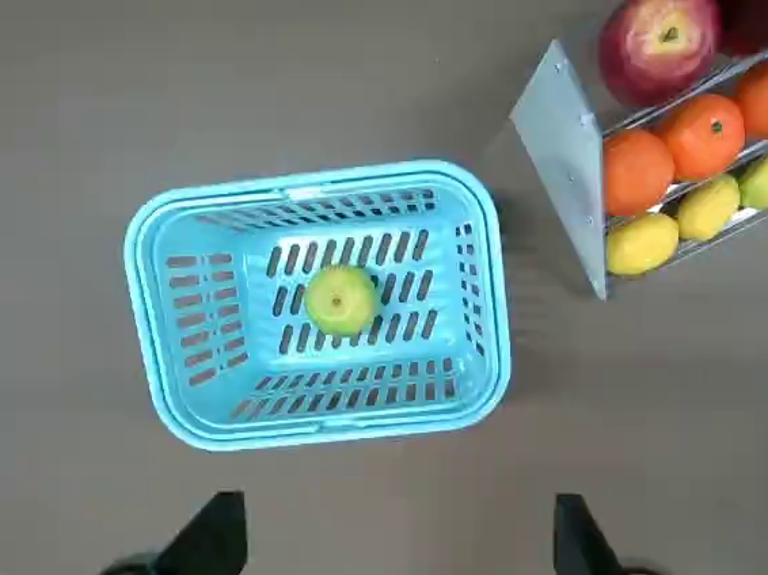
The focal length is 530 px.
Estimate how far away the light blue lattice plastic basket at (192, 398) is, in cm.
46.3
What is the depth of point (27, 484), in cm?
67.5
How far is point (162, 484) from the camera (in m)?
0.673
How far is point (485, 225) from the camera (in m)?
0.441
